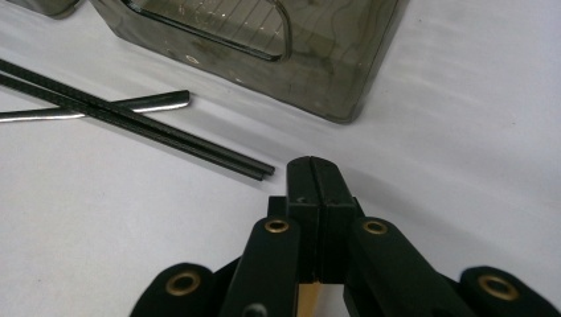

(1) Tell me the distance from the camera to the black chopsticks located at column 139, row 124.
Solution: 0.15 m
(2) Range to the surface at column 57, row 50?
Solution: 0.17 m
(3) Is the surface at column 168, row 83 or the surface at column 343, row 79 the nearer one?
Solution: the surface at column 343, row 79
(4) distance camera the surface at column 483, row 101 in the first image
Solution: 0.14 m
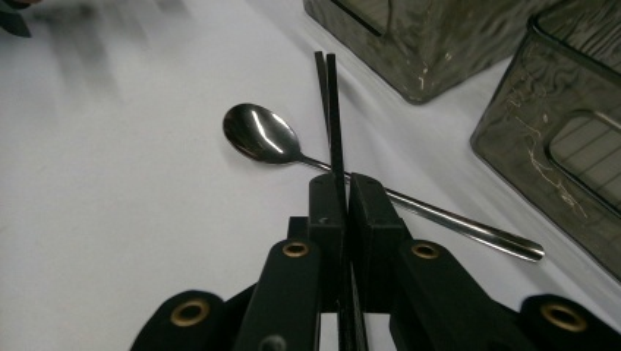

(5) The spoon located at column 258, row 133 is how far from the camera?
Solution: 0.20 m
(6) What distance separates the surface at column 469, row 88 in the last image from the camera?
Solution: 0.21 m
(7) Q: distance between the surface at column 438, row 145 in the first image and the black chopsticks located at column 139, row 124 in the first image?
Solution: 0.15 m
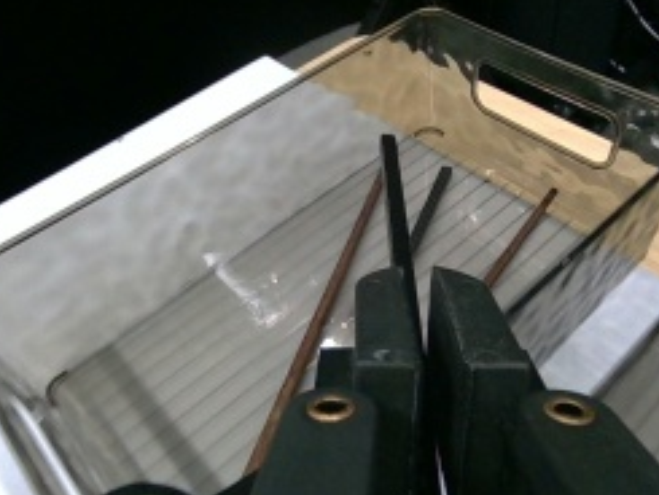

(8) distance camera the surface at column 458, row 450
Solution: 0.08 m
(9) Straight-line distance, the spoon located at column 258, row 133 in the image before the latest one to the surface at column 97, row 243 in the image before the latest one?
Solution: 0.11 m
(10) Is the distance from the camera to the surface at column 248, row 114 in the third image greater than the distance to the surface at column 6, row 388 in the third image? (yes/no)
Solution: yes
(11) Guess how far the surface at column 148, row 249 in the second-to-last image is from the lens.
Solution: 0.18 m
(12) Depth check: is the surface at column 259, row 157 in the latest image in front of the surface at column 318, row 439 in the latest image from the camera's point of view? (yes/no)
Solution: no
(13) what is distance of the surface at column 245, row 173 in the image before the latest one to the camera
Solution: 0.20 m
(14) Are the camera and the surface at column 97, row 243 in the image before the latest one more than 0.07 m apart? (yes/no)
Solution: yes
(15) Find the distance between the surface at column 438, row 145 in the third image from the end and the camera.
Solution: 0.14 m
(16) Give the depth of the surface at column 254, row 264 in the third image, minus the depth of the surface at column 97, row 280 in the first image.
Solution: 0.18 m
